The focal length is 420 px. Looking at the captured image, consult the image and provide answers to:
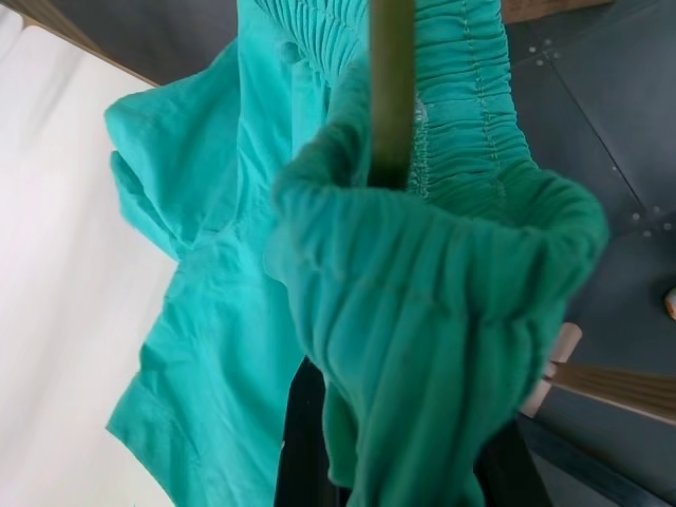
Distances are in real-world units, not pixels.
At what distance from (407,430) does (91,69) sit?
38.3cm

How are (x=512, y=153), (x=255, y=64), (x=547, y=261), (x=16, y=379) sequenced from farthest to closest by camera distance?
(x=16, y=379) > (x=255, y=64) > (x=512, y=153) > (x=547, y=261)

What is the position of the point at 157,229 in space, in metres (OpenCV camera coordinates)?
(-0.099, -0.014, 0.233)

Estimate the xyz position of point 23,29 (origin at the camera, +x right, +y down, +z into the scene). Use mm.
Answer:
(-275, -199, 362)

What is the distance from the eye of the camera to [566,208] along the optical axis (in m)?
0.073

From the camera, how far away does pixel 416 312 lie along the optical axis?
64 mm

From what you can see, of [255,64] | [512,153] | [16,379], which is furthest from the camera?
[16,379]

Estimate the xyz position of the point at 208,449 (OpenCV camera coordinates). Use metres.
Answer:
(-0.063, 0.098, 0.206)

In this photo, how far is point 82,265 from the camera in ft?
0.956

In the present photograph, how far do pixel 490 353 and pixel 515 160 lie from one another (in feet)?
0.163

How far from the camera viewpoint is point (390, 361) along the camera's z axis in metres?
0.063

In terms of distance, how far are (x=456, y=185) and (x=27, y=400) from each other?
1.054 ft

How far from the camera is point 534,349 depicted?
0.063m

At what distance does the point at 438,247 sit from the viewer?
0.064 meters

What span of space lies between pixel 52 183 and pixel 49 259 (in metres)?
0.060

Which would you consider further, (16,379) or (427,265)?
(16,379)

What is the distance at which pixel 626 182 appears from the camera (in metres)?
0.994

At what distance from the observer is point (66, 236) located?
300 mm

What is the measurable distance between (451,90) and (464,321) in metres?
0.062

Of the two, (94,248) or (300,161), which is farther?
(94,248)

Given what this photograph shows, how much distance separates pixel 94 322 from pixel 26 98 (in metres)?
0.207

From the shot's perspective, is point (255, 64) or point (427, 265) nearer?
point (427, 265)

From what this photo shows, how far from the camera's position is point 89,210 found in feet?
0.984
